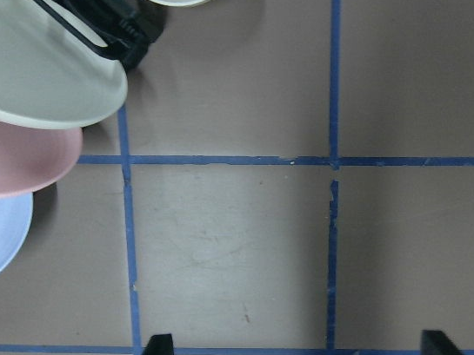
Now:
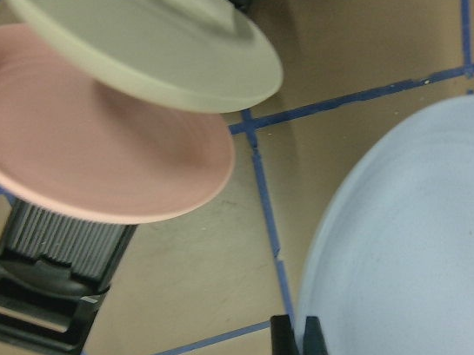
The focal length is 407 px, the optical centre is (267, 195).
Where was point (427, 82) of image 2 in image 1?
[292, 163]
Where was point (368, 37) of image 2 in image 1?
[242, 111]
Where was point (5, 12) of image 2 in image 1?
out of view
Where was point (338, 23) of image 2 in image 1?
[217, 93]
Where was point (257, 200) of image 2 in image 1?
[122, 227]
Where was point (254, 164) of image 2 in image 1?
[124, 194]
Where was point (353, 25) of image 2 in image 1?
[230, 98]
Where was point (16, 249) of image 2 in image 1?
out of view
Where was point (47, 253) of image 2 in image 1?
out of view
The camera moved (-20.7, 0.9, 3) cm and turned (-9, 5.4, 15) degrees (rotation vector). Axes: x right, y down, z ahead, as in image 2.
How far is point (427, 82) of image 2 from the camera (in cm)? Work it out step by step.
Same point in image 1: (292, 163)
Lens distortion: small
With the camera's turn undone = (292, 163) rotated by (9, -5.4, -15) degrees = (236, 98)
Parallax in x = 236 − 427 = -191 px
Pixels from centre = 236 − 267 = -31 px
Depth = (focal length × move right − pixels from centre × move ahead) / parallax = (407 × (-20.7) − (-31) × 3) / (-191) = (-8424.9 − (-93)) / (-191) = -8331.9 / (-191) = 43.6 cm
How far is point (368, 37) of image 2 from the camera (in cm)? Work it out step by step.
Same point in image 1: (242, 111)
Lens distortion: small
With the camera's turn undone = (242, 111) rotated by (9, -5.4, -15) degrees = (171, 56)
Parallax in x = 171 − 368 = -197 px
Pixels from centre = 171 − 267 = -96 px
Depth = (focal length × move right − pixels from centre × move ahead) / parallax = (407 × (-20.7) − (-96) × 3) / (-197) = (-8424.9 − (-288)) / (-197) = -8136.9 / (-197) = 41.3 cm
